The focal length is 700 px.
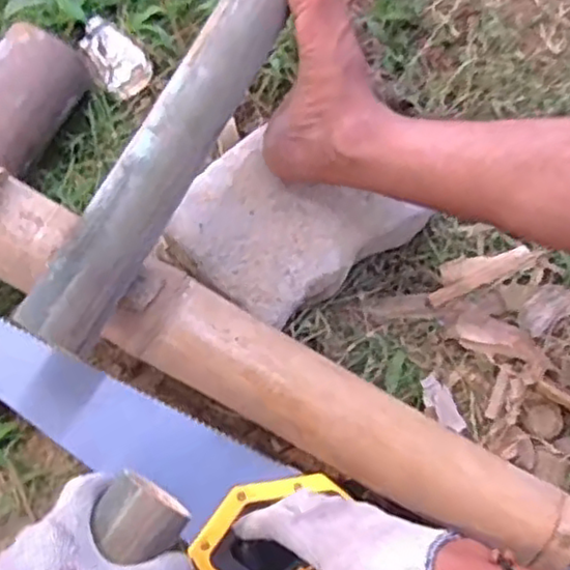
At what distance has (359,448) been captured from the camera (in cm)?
64.6

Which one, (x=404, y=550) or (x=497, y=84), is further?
(x=497, y=84)

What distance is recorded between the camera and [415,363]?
0.78m

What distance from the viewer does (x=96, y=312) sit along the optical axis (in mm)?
560

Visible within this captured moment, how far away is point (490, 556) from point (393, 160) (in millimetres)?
328

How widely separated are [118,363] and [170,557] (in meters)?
0.26

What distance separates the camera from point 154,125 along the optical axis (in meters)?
0.59

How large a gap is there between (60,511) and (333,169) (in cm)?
38.0

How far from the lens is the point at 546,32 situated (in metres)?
0.82

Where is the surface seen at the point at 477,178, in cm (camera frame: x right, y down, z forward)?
(15.1, -8.3, 57.2)

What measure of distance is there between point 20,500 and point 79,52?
0.52 m

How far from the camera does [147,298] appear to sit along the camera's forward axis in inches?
24.49

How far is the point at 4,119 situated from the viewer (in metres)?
0.73

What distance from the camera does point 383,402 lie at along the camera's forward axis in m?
0.67

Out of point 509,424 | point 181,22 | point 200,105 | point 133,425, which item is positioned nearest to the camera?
point 200,105

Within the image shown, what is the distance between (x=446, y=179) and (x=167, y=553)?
36.8 cm

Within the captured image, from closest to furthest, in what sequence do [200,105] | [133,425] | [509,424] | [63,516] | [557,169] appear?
[63,516] → [557,169] → [200,105] → [133,425] → [509,424]

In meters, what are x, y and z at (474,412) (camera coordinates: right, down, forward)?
(0.203, 0.138, 0.772)

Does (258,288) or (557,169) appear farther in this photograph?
(258,288)

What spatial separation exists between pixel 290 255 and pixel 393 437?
20.5cm

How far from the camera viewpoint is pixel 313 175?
0.68 meters

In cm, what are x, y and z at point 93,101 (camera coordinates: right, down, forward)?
(-21.9, -21.0, 79.8)
